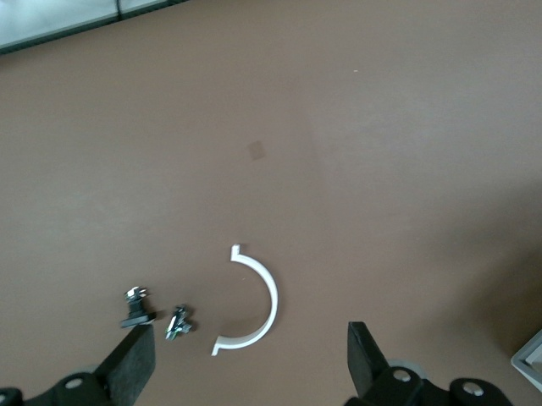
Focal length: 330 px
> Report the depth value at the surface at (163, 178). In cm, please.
approximately 57.4 centimeters
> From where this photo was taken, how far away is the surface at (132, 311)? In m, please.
approximately 0.568 meters
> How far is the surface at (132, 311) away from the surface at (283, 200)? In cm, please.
approximately 32.6 centimeters
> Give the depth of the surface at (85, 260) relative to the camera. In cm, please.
approximately 58.5 centimeters
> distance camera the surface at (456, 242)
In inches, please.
approximately 21.9 inches
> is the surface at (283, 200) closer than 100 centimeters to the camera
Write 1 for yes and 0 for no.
1
